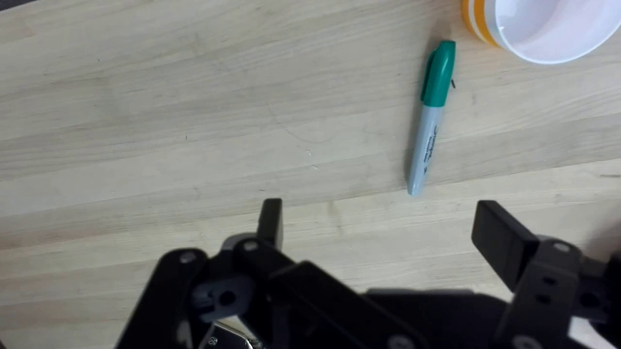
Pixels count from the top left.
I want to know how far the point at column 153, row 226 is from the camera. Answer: 395 millimetres
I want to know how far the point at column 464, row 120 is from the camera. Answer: 312 millimetres
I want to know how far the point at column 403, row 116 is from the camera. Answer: 316 millimetres
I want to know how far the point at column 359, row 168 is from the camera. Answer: 341 millimetres
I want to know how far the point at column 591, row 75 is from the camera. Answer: 287 millimetres
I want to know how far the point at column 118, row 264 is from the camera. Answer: 424 millimetres
